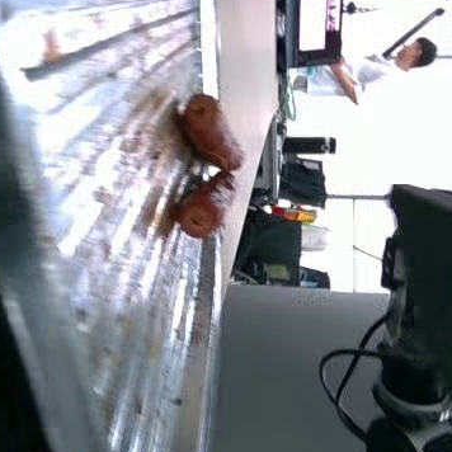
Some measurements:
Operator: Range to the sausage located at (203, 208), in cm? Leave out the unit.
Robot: 18.6
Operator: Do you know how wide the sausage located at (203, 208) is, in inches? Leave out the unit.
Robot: 0.6
